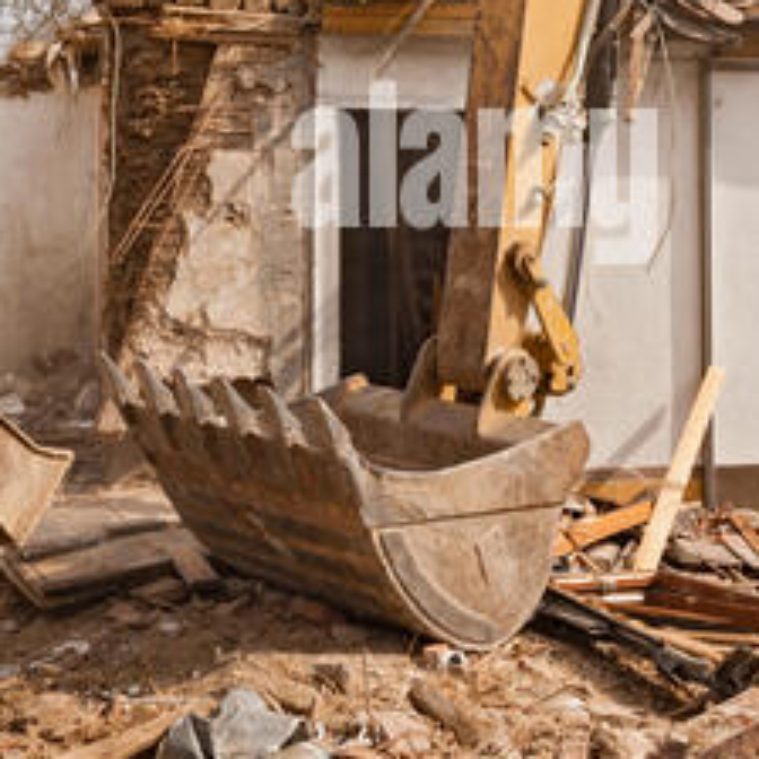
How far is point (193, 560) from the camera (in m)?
6.562
